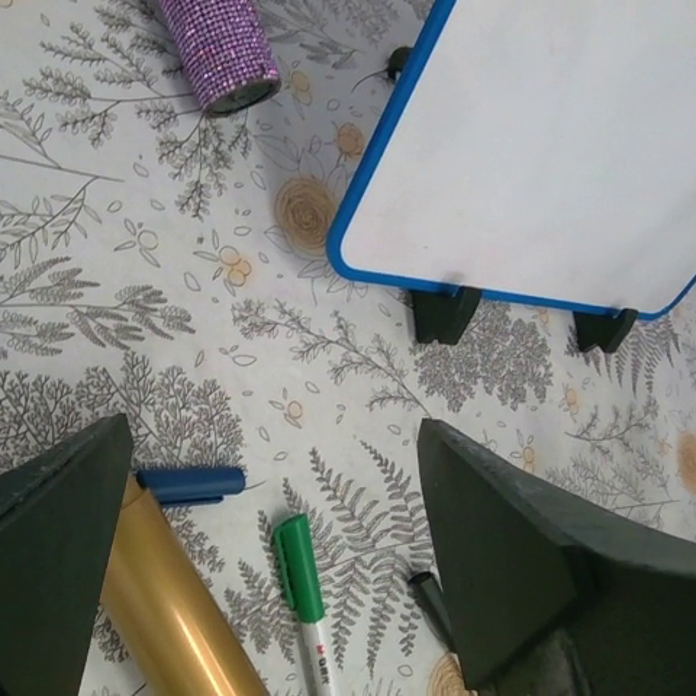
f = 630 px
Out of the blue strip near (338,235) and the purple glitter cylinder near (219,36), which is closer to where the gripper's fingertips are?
blue strip
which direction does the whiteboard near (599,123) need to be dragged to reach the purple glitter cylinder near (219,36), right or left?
left
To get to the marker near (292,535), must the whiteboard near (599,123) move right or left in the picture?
left
